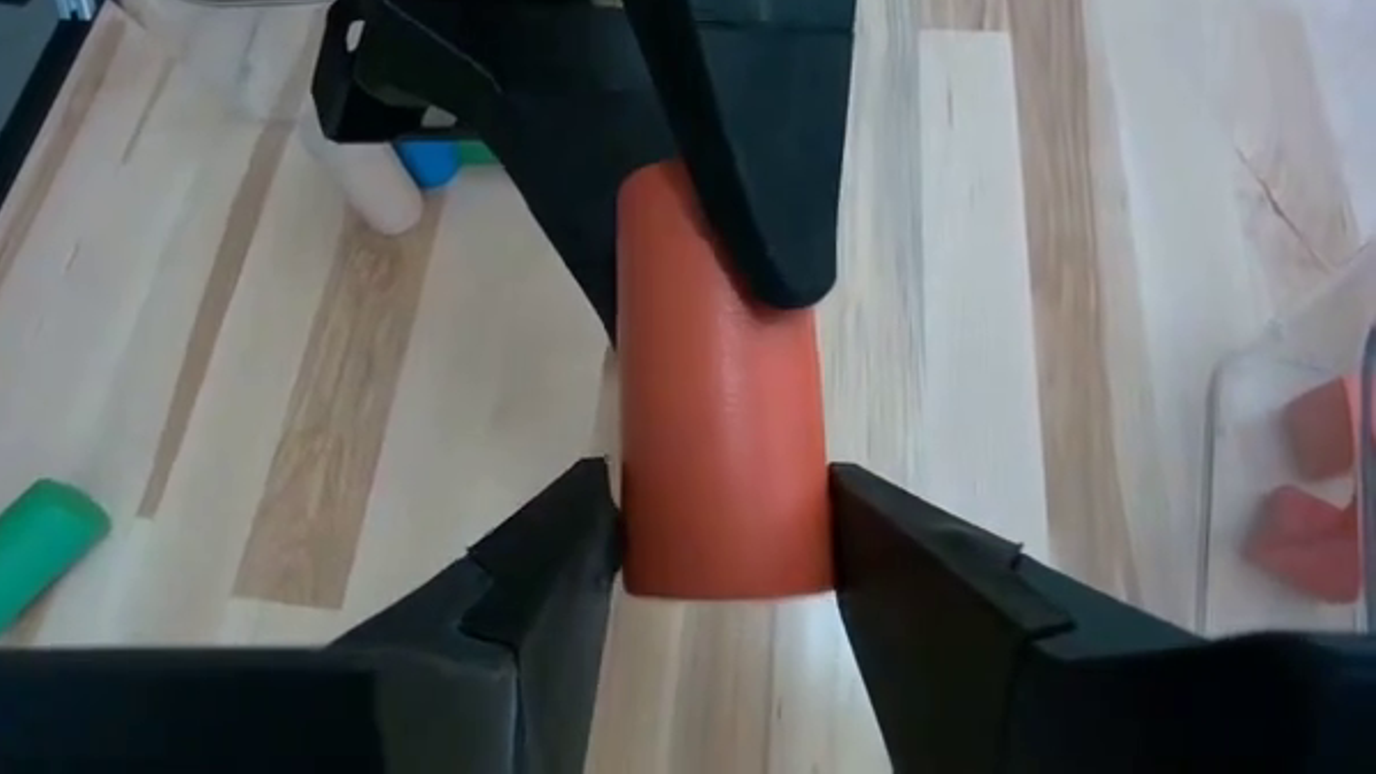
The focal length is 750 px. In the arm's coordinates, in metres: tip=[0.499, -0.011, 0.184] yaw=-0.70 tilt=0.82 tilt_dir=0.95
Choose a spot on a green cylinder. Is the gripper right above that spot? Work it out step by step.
Green cylinder: at (51, 524)
Going straight down, the gripper lands at: (723, 493)
Gap right in the picture ≈ -0.253 m
Gap up in the picture ≈ 0.037 m (measured parallel to the ground, though from here the point appears below the landing spot)
Picture right, in the arm's axes = (cos(yaw), sin(yaw)) = (cos(-0.70), sin(-0.70)) = (0.765, -0.644)
Picture up, in the arm's axes = (-sin(yaw), cos(yaw)) = (0.644, 0.765)
Move = gap right × picture right + gap up × picture up = -0.253 × (0.765, -0.644) + 0.037 × (0.644, 0.765) = (-0.170, 0.191) m
Target = tip + move = (0.499, -0.011) + (-0.170, 0.191) = (0.329, 0.180) m
Distance to move = √((-0.170)² + 0.191²) = 0.256 m
Lined up (within 0.02 m)? 0.256 ≥ 0.02, so no
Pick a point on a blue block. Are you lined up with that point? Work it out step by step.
Blue block: at (428, 161)
Going straight down, the gripper lands at: (723, 493)
Gap right in the picture ≈ -0.125 m
Gap up in the picture ≈ 0.199 m
Picture right, in the arm's axes = (cos(yaw), sin(yaw)) = (cos(-0.70), sin(-0.70)) = (0.765, -0.644)
Picture up, in the arm's axes = (-sin(yaw), cos(yaw)) = (0.644, 0.765)
Move = gap right × picture right + gap up × picture up = -0.125 × (0.765, -0.644) + 0.199 × (0.644, 0.765) = (0.033, 0.233) m
Target = tip + move = (0.499, -0.011) + (0.033, 0.233) = (0.532, 0.222) m
Distance to move = √(0.033² + 0.233²) = 0.235 m
Lined up (within 0.02 m)? 0.235 ≥ 0.02, so no
